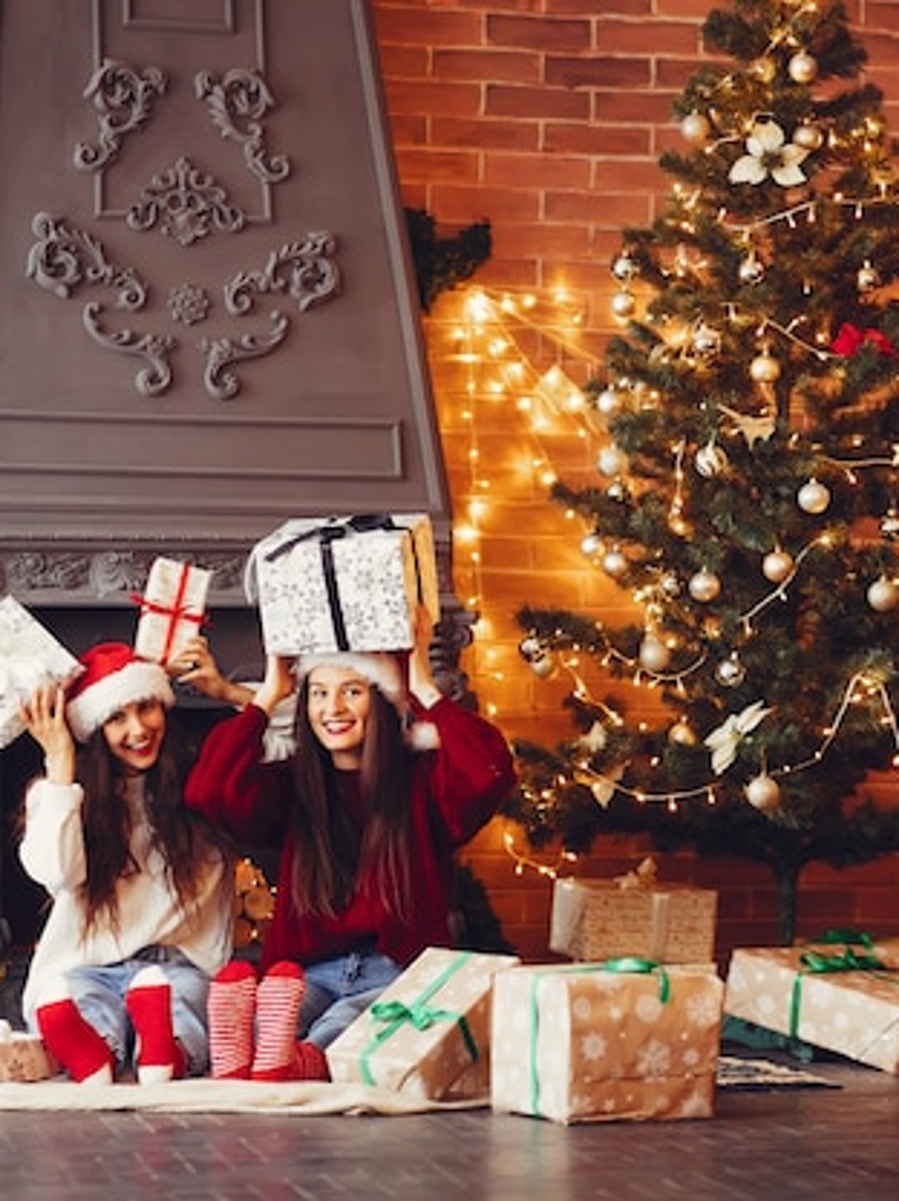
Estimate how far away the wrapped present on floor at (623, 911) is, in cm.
612.1
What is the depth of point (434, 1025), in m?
4.840
